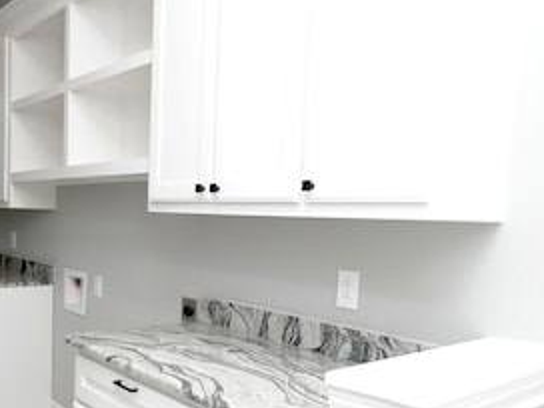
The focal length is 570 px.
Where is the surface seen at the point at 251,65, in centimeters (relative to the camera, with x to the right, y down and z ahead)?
(-8, -42, 180)

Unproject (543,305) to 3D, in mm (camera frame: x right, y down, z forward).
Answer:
(648, 257, 1504)

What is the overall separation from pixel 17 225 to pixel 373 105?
313 centimetres

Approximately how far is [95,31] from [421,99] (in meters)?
1.80

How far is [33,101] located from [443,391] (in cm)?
266

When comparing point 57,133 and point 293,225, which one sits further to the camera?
point 57,133

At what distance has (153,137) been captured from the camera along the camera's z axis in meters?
2.12

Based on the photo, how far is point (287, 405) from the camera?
1355 mm

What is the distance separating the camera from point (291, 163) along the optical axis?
66.3 inches

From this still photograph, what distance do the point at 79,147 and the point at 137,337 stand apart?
1100 millimetres

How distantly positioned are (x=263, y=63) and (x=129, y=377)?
104 centimetres

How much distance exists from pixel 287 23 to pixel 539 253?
0.90 meters

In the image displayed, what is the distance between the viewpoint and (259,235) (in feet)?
7.23

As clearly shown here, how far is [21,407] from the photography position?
3.23 meters

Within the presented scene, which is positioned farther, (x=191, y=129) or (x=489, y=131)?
(x=191, y=129)

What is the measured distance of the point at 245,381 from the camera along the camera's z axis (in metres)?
1.53

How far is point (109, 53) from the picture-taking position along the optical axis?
2.71 metres

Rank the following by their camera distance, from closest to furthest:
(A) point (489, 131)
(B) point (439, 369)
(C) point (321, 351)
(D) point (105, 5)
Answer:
(B) point (439, 369) < (A) point (489, 131) < (C) point (321, 351) < (D) point (105, 5)

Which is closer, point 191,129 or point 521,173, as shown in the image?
point 521,173

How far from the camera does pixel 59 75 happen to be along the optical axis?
10.8 feet

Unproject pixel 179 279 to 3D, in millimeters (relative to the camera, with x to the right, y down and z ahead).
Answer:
(-436, 347, 2536)

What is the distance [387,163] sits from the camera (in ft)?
4.92

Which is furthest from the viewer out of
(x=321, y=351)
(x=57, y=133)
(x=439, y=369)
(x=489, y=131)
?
(x=57, y=133)
